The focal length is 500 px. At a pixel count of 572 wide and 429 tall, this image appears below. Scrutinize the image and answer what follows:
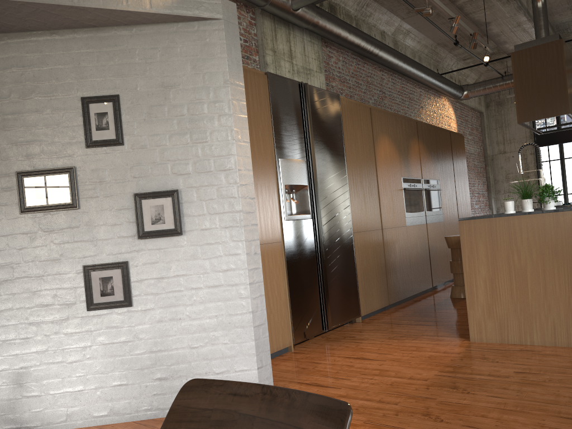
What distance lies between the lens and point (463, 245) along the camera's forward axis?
502cm

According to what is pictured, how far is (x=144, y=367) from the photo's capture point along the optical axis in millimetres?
3699

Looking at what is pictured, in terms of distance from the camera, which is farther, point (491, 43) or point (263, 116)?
point (491, 43)

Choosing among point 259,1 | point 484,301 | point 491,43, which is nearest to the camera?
point 484,301

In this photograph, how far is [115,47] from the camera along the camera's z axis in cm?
370

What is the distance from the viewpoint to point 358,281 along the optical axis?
659cm

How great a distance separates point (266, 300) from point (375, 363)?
1.24 metres

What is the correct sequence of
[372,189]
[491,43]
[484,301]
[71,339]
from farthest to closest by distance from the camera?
1. [491,43]
2. [372,189]
3. [484,301]
4. [71,339]

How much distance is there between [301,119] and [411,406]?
3.52 m

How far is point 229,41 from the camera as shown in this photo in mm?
3810

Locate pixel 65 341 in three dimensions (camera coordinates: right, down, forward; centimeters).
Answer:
(-163, 82, 366)

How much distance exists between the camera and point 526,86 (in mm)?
7004

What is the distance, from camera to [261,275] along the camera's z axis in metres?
3.89

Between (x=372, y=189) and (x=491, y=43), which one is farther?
(x=491, y=43)

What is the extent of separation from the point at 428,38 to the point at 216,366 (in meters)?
9.74

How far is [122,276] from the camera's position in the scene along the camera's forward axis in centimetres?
368

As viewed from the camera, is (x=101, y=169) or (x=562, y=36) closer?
(x=101, y=169)

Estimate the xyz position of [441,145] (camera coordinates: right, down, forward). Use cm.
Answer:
(302, -165, 962)

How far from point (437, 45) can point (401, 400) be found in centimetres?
1005

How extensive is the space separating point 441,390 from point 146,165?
278 cm

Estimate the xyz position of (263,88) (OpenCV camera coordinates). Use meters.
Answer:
(-0.24, -1.52, 5.29)

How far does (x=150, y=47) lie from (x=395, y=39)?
25.3ft

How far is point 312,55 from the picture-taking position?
7630 mm
